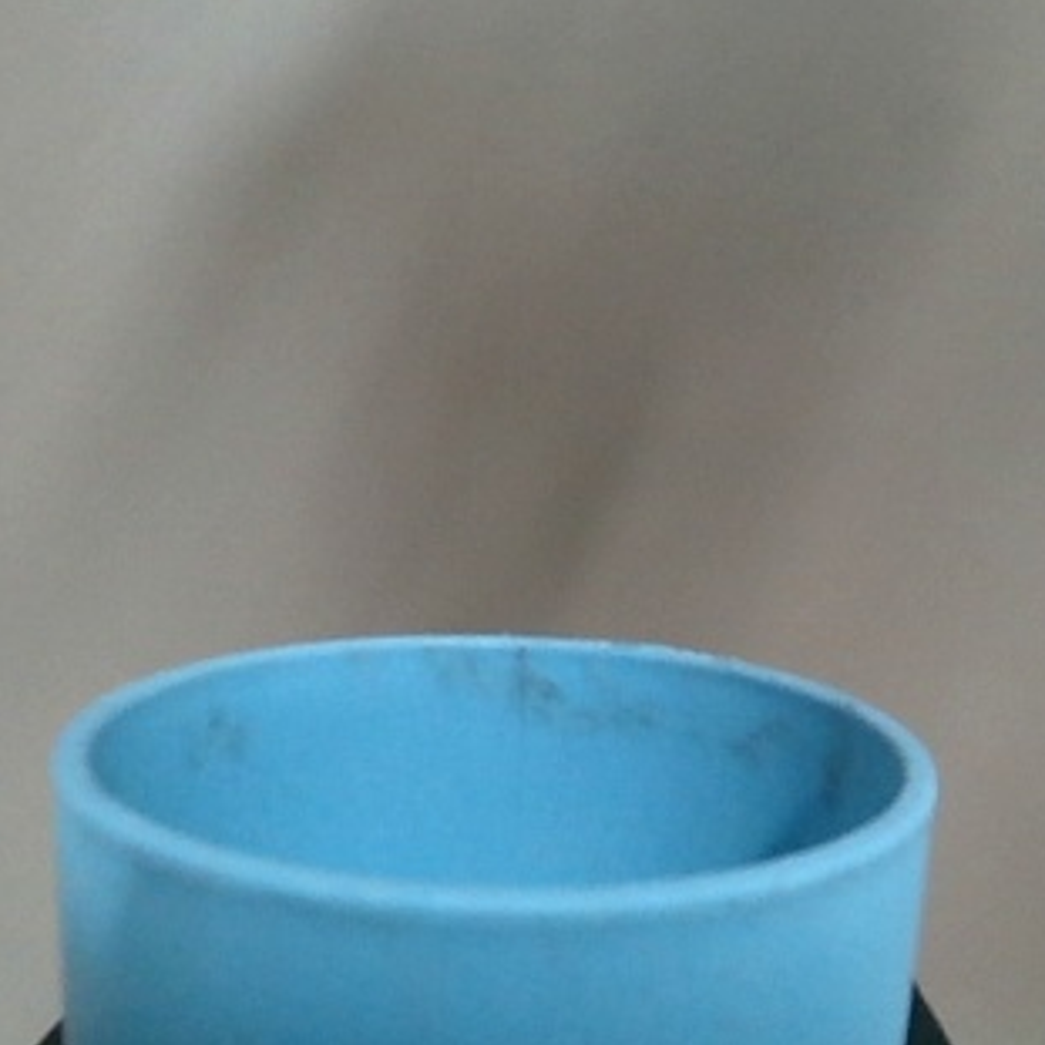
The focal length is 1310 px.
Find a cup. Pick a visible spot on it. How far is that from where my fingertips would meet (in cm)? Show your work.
Where the fingertips would meet: at (513, 1027), depth ≈ 16.4 cm
Cup: at (492, 955), depth ≈ 8.5 cm
Ahead = object depth - fingertip depth = 8.5 - 16.4 = -7.9 cm
Right of the fingertips ≈ 0.4 cm
Down from the fingertips ≈ -3.5 cm
Straight-line distance = sqrt(ahead^2 + right^2 + down^2) = sqrt((-7.9)^2 + 0.4^2 + (-3.5)^2) = 8.6 cm
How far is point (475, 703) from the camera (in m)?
0.15
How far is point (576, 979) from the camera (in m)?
0.09
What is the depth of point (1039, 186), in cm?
52.1
